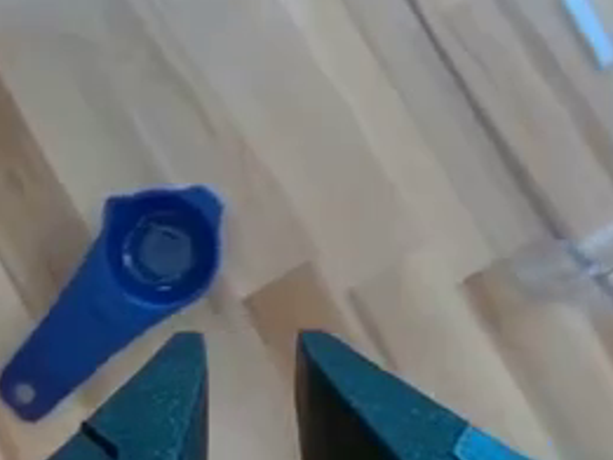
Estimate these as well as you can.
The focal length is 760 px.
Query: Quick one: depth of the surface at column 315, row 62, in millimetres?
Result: 370 mm.
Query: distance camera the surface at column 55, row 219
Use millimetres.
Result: 347 mm.
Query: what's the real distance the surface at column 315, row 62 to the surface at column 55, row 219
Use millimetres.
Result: 145 mm.
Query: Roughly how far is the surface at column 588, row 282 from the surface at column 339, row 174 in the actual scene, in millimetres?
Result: 127 mm.
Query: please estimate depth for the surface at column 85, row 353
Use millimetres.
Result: 327 mm.
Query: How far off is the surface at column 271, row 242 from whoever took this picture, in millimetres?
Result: 361 mm.
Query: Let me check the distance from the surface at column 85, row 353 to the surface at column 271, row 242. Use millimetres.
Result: 100 mm.
